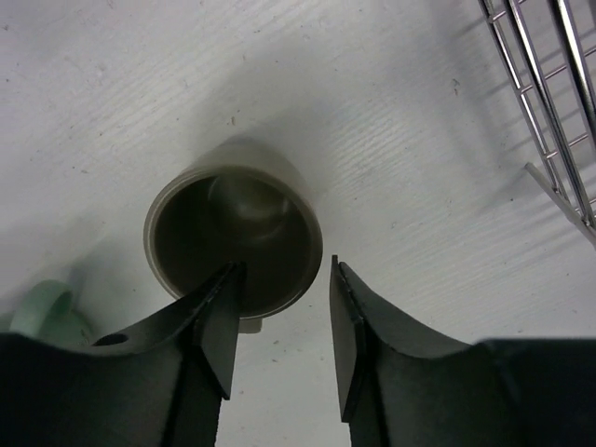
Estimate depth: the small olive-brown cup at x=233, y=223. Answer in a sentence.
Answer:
From the lens, the small olive-brown cup at x=233, y=223 is about 177 mm away.
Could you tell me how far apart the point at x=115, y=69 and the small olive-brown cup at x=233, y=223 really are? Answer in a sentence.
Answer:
The small olive-brown cup at x=233, y=223 lies at a distance from the point at x=115, y=69 of about 84 mm.
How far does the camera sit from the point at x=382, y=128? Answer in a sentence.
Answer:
Relative to the camera, the point at x=382, y=128 sits at a depth of 170 mm.
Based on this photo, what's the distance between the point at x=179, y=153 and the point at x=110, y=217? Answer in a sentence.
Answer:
The vector from the point at x=179, y=153 to the point at x=110, y=217 has a length of 52 mm.
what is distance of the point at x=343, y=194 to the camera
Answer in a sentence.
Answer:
The distance between the lens and the point at x=343, y=194 is 184 mm.
